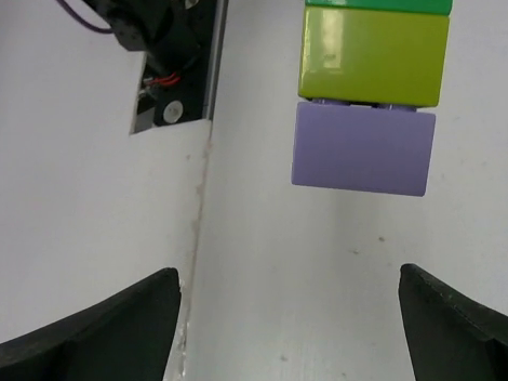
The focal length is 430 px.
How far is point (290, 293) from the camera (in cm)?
41.5
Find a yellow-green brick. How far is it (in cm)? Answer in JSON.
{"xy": [362, 55], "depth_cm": 9.3}
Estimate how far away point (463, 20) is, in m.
0.413
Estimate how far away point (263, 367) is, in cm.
40.8
